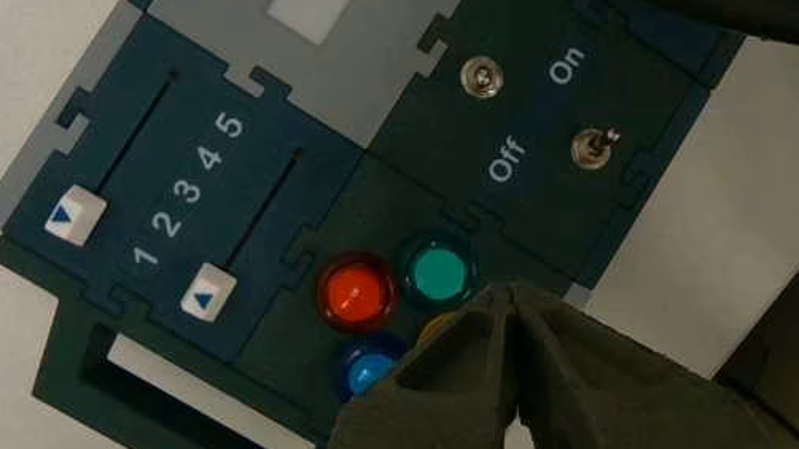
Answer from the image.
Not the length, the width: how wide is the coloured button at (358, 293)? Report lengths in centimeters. 3.1
